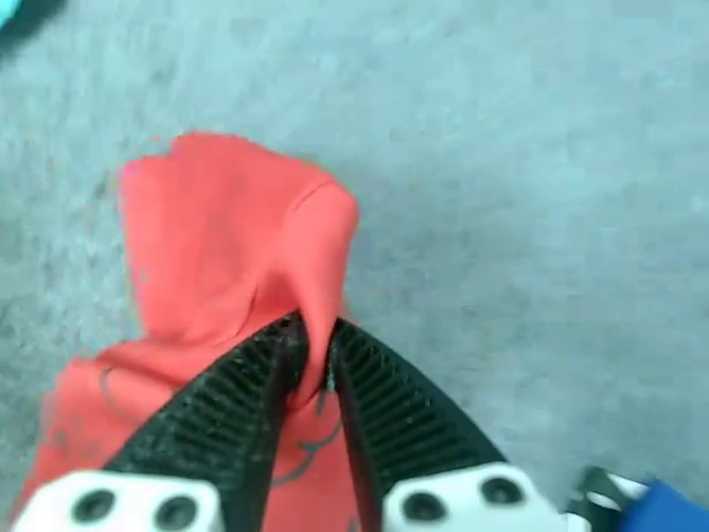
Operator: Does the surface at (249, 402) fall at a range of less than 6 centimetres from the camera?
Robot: No.
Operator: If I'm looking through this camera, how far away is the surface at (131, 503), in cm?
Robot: ~7.2 centimetres.
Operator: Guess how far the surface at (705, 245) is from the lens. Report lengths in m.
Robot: ~0.260 metres.
